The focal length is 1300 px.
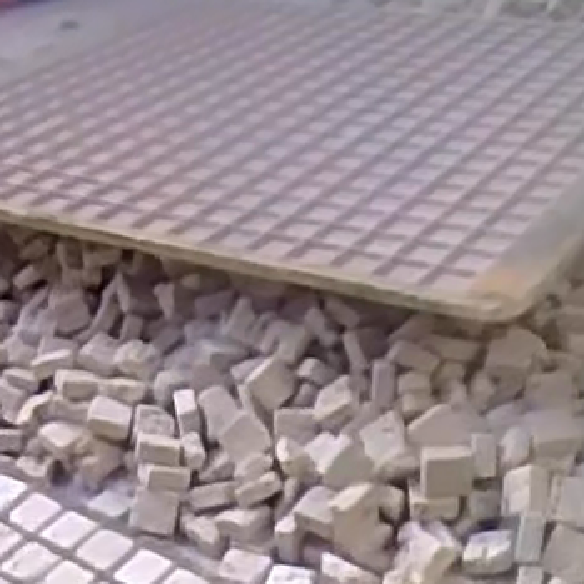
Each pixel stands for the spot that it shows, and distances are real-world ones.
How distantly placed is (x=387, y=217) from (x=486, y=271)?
0.190 feet

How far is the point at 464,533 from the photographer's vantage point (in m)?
0.418

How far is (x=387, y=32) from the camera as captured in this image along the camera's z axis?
26.63 inches

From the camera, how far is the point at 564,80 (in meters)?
0.606

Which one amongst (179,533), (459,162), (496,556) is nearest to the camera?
(496,556)

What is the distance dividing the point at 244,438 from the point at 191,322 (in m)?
0.064

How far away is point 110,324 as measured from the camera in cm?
51.4

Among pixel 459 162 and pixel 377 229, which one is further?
pixel 459 162

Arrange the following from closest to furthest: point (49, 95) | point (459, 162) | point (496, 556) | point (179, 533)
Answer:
point (496, 556), point (179, 533), point (459, 162), point (49, 95)

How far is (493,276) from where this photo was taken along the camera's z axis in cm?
43.3

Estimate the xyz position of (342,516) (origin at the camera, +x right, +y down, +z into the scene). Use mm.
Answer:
(16, 72, 416)

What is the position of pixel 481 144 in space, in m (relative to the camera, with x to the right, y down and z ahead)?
(0.079, -0.062, 0.542)

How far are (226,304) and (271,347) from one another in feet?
0.116

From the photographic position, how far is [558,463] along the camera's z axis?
0.419m

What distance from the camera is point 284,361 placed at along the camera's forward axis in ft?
1.518

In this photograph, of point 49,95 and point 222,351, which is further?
point 49,95

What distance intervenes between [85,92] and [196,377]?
0.221 m

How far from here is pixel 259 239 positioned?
0.469 meters

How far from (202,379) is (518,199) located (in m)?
0.136

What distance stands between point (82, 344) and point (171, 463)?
0.072 m

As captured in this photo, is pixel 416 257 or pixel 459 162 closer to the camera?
pixel 416 257

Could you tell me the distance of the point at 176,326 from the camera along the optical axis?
505 millimetres

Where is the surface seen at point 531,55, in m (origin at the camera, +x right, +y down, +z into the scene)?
(0.118, -0.116, 0.639)
